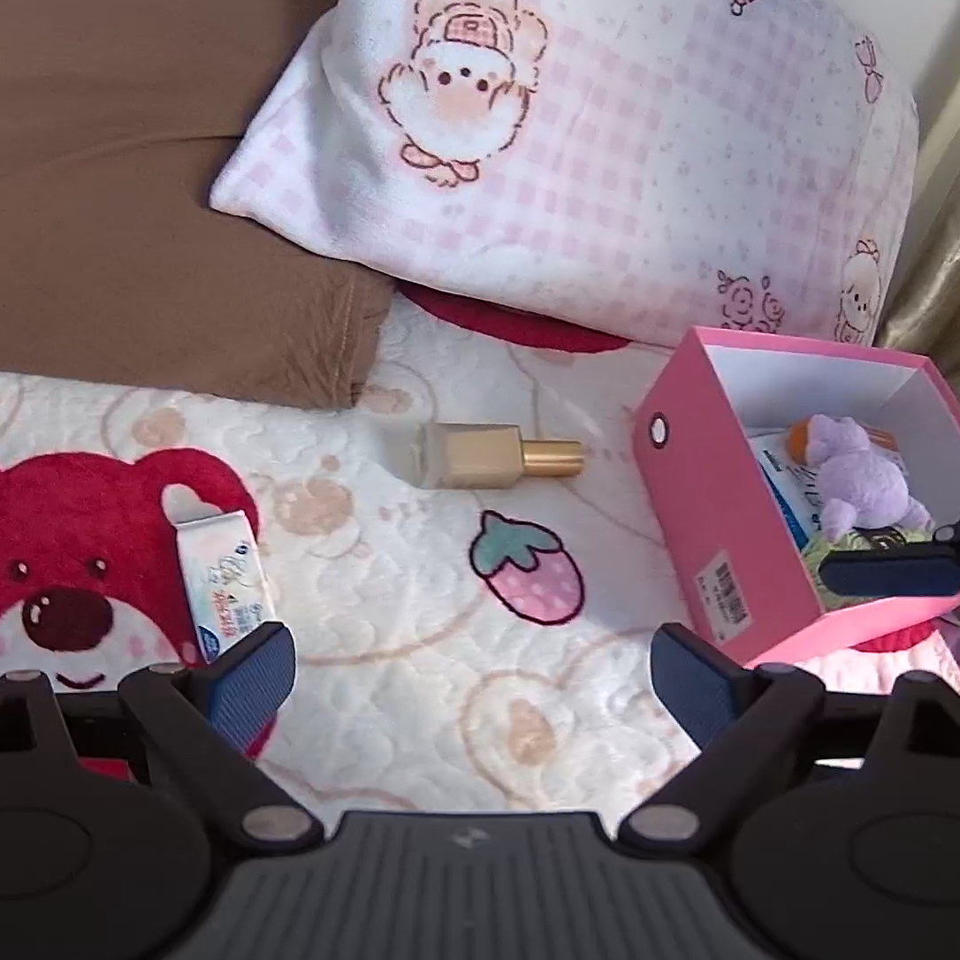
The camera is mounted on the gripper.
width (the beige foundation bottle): 3.9 cm
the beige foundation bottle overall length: 11.1 cm
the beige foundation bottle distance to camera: 40.7 cm
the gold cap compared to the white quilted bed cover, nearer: the white quilted bed cover
